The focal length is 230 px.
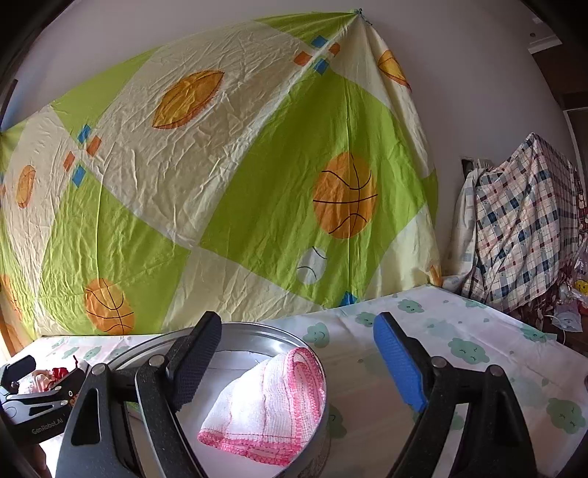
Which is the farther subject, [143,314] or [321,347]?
[143,314]

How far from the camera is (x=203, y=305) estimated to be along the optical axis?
0.412 m

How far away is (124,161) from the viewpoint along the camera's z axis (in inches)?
12.20

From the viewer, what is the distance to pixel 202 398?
0.216 meters

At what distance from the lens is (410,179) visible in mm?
392

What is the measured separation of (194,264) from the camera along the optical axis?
0.385 m

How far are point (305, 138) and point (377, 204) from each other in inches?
7.43

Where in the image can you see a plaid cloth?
(521, 224)

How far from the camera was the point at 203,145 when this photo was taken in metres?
0.340

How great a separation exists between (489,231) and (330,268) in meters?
0.412

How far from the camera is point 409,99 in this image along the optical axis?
37.0 centimetres

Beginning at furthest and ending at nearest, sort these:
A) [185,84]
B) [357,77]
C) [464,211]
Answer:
[464,211] → [357,77] → [185,84]

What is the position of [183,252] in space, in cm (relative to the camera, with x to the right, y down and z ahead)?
(-20.3, -0.2, 37.0)

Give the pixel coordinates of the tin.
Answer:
[317, 448]

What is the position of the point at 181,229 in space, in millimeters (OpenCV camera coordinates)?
(-202, -42, 358)

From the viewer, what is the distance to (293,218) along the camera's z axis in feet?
1.350

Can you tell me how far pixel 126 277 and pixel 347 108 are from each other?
55.1cm

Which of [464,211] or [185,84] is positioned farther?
[464,211]

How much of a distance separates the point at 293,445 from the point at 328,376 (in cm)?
13.3
